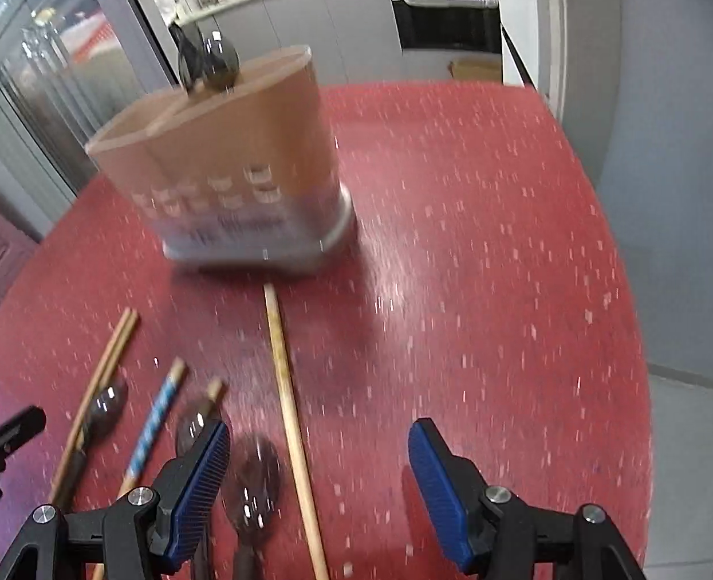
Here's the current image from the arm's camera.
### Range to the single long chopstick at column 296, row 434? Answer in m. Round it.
0.17

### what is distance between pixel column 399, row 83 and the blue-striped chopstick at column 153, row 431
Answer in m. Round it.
0.52

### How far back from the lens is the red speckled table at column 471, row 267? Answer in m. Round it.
0.22

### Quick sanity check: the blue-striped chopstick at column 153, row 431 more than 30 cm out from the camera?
No.

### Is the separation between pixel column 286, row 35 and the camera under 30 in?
No.

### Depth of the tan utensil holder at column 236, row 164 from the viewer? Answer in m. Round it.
0.18

